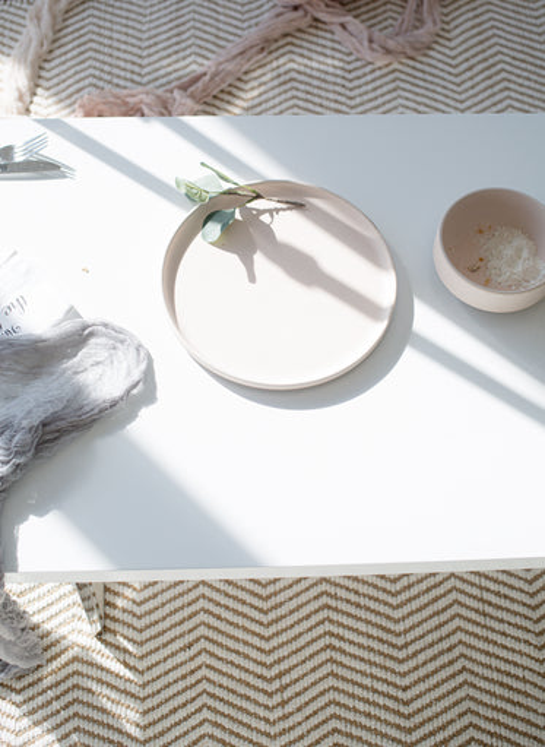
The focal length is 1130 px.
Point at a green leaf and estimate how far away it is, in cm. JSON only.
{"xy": [200, 187], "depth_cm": 125.9}
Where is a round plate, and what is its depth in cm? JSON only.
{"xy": [279, 287], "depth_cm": 125.6}
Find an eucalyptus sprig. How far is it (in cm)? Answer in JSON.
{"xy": [219, 187], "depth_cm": 126.0}
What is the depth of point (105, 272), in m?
1.261
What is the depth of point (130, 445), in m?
1.184
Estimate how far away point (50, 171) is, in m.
1.308
